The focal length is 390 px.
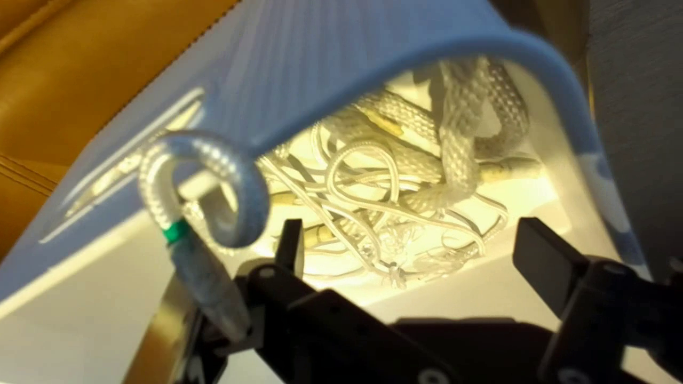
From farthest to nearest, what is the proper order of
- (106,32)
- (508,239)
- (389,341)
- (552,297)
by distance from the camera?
(508,239), (106,32), (552,297), (389,341)

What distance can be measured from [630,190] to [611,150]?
0.33m

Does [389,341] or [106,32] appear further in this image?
[106,32]

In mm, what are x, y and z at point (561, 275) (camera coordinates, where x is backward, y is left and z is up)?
(-130, -73, -28)

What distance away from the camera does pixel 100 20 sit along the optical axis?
229mm

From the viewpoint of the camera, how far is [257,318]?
11.4 centimetres

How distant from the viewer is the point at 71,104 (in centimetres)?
26.5

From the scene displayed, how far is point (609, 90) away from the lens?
124.5 cm

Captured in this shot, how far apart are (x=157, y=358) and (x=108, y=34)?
224mm

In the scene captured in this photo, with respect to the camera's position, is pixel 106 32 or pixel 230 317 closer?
pixel 230 317

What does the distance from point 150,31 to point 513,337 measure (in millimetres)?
249

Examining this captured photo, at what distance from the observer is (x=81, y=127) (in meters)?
0.28

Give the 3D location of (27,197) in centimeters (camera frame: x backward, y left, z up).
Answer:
(-31.6, 25.3, -0.4)

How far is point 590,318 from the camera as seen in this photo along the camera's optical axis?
8.8 centimetres

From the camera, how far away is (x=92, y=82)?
25.6 cm

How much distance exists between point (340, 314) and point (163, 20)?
219 mm

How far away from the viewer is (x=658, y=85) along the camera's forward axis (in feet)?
4.10
